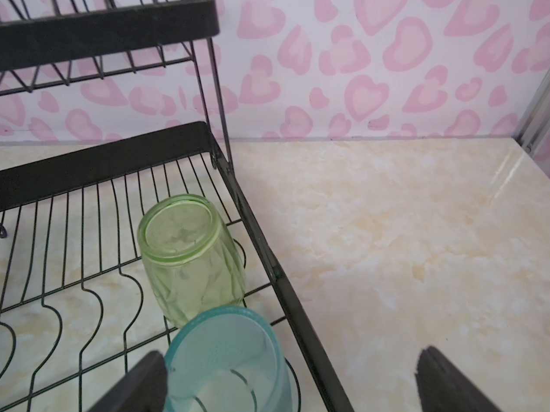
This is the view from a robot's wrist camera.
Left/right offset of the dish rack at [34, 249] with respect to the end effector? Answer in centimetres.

30.0 left

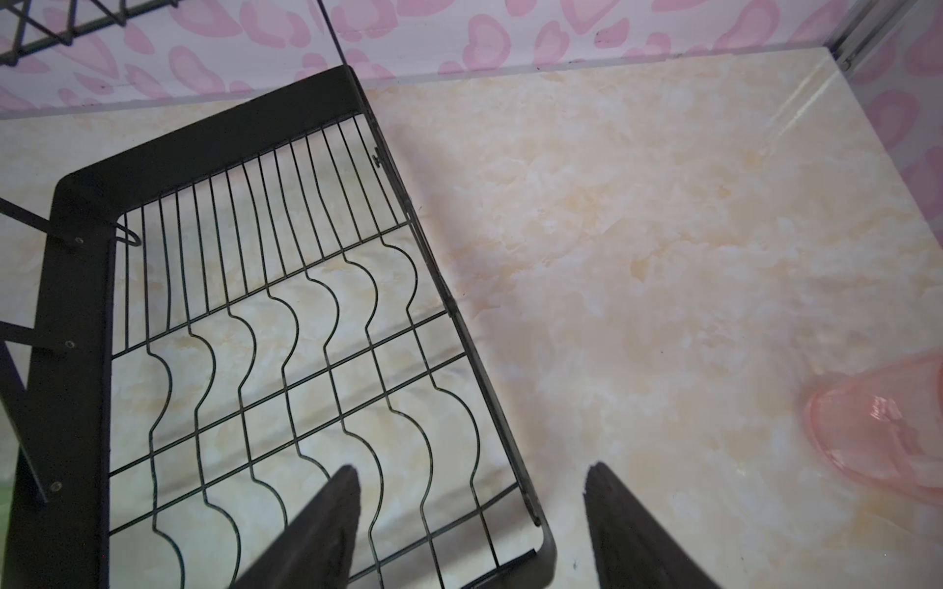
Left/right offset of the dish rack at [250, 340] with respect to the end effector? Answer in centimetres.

18.4 left

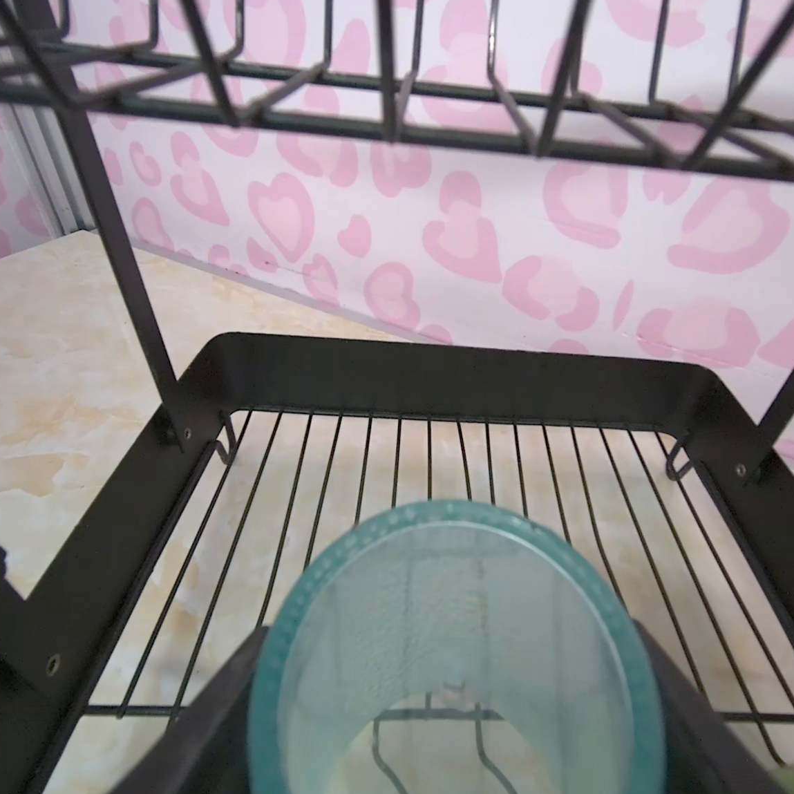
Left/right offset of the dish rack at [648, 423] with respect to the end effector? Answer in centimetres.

12.8 right

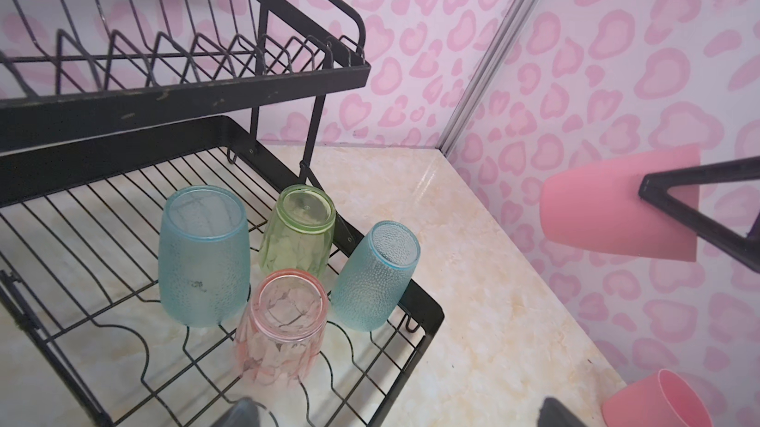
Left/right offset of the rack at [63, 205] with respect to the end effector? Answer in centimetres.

35.9 left

